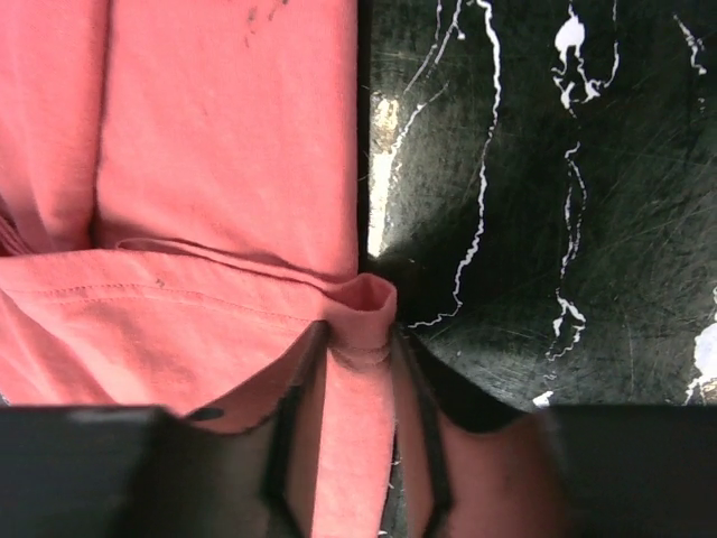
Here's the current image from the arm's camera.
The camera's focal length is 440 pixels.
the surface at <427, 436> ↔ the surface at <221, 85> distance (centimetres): 11.7
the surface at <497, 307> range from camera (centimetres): 13.3
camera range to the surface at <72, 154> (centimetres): 15.7
